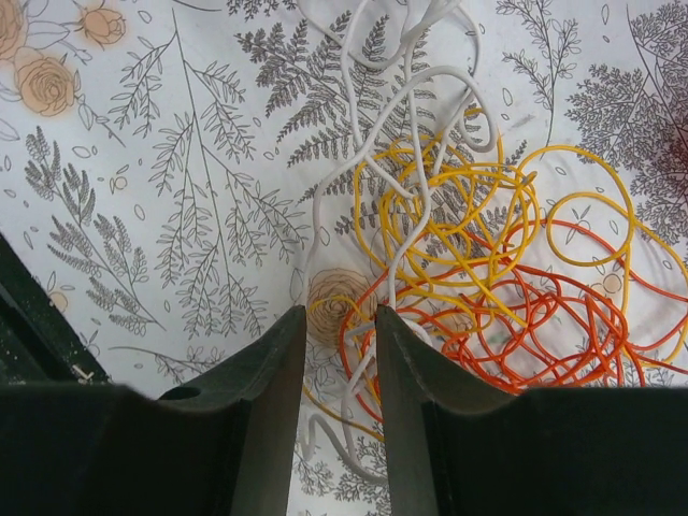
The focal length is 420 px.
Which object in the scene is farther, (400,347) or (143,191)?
(143,191)

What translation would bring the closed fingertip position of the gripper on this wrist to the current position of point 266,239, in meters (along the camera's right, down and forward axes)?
(-0.036, -0.030, 0.054)

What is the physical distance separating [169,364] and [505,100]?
0.207 m

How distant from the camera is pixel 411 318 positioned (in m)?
0.206

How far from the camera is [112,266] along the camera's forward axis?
20.4cm

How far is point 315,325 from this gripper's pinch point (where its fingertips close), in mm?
59

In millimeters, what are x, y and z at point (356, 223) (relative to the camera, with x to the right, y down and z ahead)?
(6, -19, 202)

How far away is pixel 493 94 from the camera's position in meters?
0.199

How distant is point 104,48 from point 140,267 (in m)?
0.104

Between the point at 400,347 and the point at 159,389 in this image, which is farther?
the point at 159,389

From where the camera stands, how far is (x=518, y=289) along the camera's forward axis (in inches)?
8.07

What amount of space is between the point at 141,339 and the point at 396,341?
151 mm

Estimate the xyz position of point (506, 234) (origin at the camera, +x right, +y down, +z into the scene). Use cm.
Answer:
(7.8, -1.3, 20.3)

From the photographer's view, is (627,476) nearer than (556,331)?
Yes

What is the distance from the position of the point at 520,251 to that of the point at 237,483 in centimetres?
17.3

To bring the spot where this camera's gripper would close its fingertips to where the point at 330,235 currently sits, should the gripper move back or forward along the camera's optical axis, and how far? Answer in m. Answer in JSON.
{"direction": "forward", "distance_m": 0.054}

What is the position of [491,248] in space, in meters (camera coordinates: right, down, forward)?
(0.071, -0.007, 0.203)

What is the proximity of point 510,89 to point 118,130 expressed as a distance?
18.7 centimetres

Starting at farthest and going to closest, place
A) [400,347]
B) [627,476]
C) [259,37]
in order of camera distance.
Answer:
[259,37] → [400,347] → [627,476]

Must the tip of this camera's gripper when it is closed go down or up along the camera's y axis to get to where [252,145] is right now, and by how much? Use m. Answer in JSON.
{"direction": "up", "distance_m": 0.075}

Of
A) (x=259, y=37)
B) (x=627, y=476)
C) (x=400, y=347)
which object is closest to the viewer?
(x=627, y=476)

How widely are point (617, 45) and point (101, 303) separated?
27.7cm

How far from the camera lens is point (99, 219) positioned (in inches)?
7.98

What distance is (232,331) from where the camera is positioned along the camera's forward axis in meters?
0.207

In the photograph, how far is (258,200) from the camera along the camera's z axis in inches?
7.96

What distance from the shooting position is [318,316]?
8.11 inches

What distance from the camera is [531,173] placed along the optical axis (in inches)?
7.91
